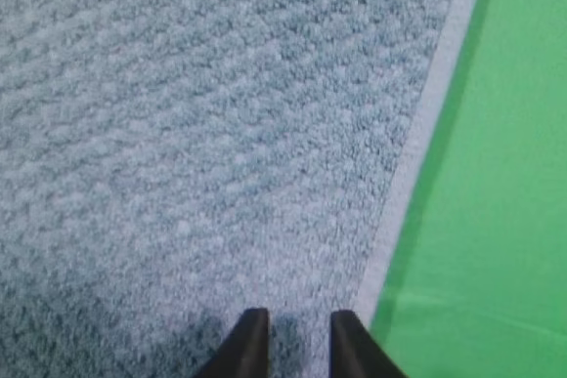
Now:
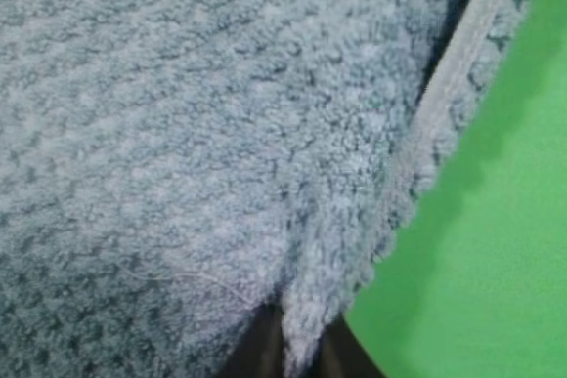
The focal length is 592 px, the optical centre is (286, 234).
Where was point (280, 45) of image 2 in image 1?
out of view
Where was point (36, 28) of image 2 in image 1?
out of view
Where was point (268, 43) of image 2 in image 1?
out of view
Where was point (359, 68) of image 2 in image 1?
out of view
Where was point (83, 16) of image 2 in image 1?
out of view
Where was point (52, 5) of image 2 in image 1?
out of view
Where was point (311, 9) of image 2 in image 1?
out of view
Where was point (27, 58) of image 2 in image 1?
out of view
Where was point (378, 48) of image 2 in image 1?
out of view
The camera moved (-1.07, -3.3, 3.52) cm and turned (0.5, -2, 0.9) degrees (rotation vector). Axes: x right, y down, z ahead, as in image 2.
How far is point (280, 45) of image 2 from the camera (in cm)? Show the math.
In image 1: out of view, so can't triangulate
Depth ≈ 14.2 cm
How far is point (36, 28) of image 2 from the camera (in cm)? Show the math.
In image 1: out of view, so can't triangulate
Depth ≈ 14.4 cm
